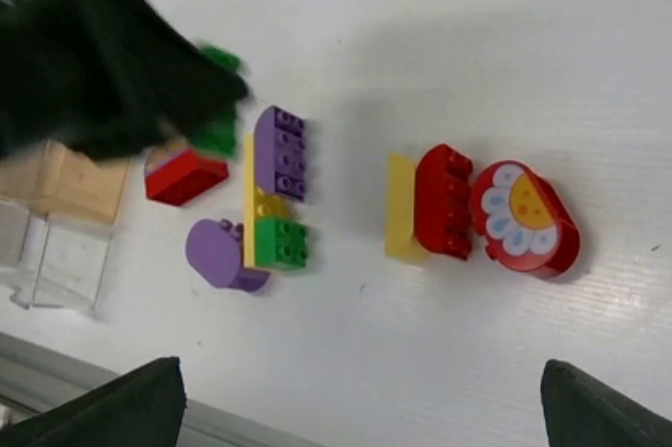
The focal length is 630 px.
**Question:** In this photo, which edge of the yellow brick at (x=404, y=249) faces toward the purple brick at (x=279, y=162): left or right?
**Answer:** left

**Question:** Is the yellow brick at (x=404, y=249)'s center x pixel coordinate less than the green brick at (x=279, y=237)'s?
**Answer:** no

